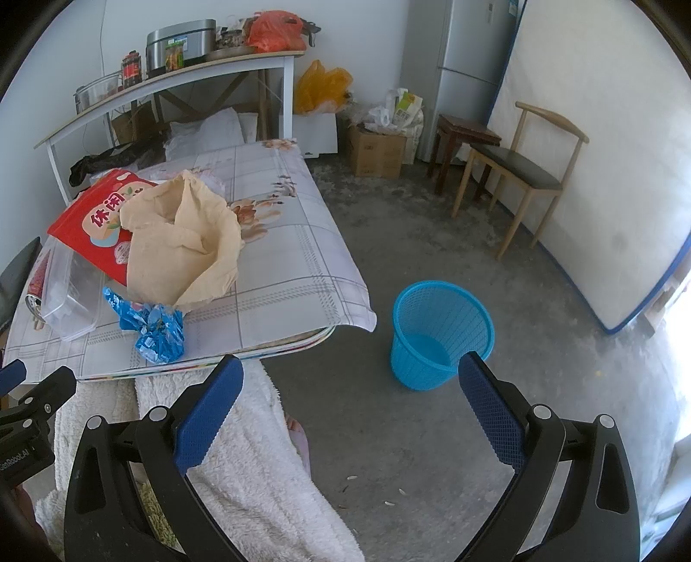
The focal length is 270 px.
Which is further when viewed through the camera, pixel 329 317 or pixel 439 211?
pixel 439 211

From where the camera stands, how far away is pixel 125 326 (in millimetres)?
185

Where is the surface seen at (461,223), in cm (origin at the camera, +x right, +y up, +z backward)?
(59.4, 33.3, -131.8)

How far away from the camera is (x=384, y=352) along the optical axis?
30.67 inches

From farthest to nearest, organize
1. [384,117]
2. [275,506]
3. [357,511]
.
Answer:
1. [384,117]
2. [357,511]
3. [275,506]

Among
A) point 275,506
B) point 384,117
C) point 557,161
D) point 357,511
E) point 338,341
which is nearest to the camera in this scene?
point 275,506

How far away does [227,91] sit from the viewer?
134.1 cm

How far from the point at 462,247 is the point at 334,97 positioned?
4.383 feet

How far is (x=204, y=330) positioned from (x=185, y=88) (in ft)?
6.80

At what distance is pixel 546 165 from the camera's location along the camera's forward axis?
1075 millimetres

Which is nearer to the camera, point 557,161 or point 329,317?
point 329,317

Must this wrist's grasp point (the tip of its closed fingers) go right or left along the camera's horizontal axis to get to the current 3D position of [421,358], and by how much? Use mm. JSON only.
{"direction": "right", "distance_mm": 161}

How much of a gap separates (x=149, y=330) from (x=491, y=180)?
1848 mm

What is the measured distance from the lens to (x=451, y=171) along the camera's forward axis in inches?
66.91

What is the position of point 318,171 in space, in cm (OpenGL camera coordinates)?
(-19.5, 71.0, -155.6)

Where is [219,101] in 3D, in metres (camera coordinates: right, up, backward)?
(-0.912, 1.293, -1.390)

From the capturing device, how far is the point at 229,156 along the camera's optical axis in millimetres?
573

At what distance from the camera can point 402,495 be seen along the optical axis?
1.645ft

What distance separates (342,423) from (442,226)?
1.04 metres

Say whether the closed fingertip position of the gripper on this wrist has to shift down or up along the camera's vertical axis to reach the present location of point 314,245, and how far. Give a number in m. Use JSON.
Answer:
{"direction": "up", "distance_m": 0.086}

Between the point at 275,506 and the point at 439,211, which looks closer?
the point at 275,506

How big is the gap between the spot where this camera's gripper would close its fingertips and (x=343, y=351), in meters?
0.66

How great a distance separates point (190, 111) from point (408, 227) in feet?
5.43

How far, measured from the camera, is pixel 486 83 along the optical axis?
1290 mm

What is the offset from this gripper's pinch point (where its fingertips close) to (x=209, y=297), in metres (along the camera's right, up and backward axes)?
(-0.135, 0.026, -0.103)

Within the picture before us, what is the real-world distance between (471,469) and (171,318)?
757mm

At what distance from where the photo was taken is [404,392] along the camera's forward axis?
0.70 meters
